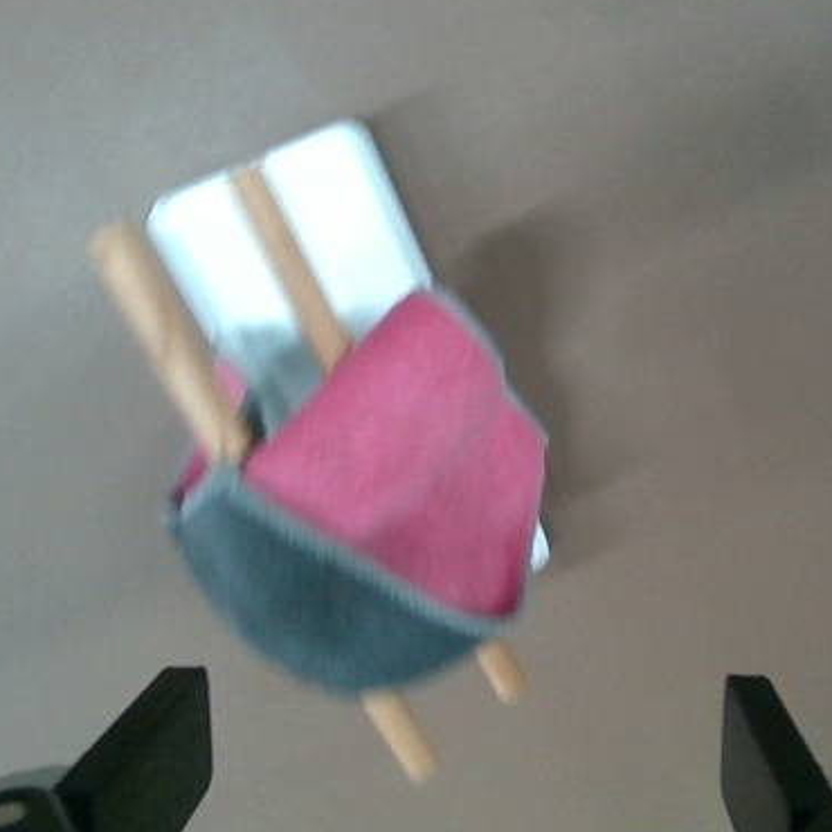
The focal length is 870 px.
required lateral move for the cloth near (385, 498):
Left
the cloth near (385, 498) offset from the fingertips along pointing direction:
13.9 centimeters
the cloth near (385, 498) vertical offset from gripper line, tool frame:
Up by 1.4 centimeters
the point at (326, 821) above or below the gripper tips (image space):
Below
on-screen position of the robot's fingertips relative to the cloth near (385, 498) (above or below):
Below
